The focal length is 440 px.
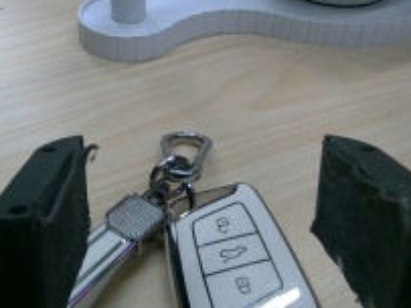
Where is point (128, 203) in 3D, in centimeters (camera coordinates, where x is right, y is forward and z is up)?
(-2.7, 15.3, -1.7)

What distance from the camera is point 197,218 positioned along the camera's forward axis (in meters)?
0.149

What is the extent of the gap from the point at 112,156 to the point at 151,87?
0.052 meters

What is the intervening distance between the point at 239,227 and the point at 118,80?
115mm

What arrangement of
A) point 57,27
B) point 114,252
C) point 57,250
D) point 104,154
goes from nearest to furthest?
point 57,250 < point 114,252 < point 104,154 < point 57,27

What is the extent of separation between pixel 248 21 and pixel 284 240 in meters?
0.160

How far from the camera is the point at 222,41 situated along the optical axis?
0.261 m

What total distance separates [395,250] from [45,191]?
60mm

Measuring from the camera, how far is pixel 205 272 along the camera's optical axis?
0.443 ft

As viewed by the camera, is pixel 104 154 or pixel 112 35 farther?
pixel 112 35

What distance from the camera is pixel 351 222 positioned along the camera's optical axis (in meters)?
0.090

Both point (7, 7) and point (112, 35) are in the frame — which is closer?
point (112, 35)

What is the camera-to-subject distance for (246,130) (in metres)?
0.206

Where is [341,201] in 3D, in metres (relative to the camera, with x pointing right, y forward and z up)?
(0.028, 0.094, -0.010)

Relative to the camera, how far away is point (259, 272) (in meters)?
0.136

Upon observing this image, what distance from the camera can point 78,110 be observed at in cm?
20.5

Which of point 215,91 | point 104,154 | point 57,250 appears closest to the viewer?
point 57,250

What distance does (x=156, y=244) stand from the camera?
158 mm

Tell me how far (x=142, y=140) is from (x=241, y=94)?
0.201 feet

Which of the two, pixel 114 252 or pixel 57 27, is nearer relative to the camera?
pixel 114 252

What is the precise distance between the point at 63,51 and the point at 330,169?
0.187 meters

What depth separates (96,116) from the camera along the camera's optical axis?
203mm

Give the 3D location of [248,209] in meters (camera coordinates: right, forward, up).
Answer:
(0.014, 0.153, -0.019)
